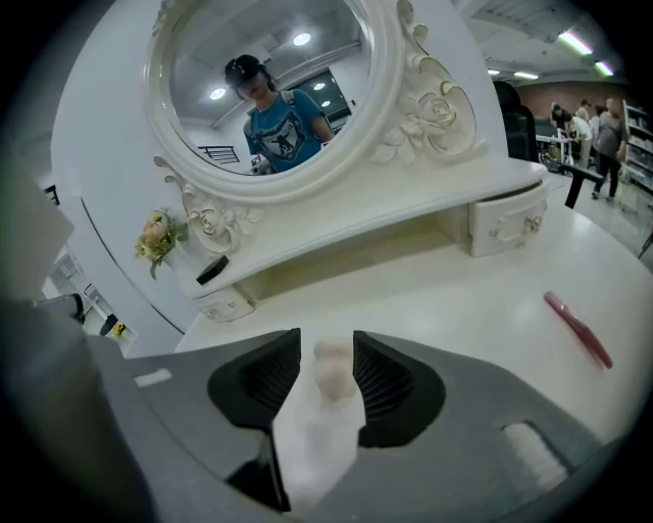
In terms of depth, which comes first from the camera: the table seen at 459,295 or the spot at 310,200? Should be the table seen at 459,295.
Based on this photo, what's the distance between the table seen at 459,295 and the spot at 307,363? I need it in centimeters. Estimated: 19.3 centimeters.
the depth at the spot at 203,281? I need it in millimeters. It's about 282 millimeters away.
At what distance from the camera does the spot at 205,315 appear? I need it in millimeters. Approximately 282 millimeters.
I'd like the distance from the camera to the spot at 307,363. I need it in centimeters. Depth: 16.2 centimeters.
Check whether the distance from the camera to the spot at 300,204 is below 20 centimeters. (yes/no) No
